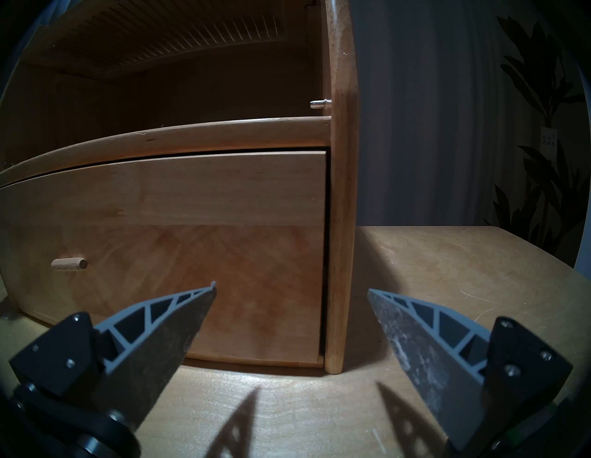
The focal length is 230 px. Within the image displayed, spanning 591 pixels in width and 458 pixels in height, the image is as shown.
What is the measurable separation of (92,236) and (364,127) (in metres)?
0.955

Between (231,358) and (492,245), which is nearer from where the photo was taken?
(231,358)

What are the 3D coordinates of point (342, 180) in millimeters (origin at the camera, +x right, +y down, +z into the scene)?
(26, -23, 112)

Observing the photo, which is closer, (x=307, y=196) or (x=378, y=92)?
(x=307, y=196)

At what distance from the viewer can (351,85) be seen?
0.328 ft

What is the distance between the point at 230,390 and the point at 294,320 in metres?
0.071

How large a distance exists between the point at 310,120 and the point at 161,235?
106 millimetres

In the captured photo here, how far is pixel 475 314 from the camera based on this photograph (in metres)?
0.204

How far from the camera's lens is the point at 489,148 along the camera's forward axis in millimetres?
870

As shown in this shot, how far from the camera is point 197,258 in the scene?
13.2 cm

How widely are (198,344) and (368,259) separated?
10.28 inches

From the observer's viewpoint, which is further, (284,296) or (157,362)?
(284,296)

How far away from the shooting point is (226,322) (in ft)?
0.485

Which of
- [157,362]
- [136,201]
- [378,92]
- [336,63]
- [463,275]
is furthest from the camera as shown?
[378,92]

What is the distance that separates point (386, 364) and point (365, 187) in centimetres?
86.0

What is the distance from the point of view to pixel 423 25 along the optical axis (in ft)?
2.490

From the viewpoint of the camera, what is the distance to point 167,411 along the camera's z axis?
4.90 inches

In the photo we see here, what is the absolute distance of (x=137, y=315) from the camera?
0.067 meters

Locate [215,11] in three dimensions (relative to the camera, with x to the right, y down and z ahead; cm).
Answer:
(-9.0, -25.3, 21.6)

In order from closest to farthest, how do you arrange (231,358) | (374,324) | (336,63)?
1. (336,63)
2. (231,358)
3. (374,324)

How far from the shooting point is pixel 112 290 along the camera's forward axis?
14.5 cm

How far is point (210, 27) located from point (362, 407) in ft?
1.377

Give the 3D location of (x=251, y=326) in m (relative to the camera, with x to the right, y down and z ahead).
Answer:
(-0.027, 0.067, 0.147)
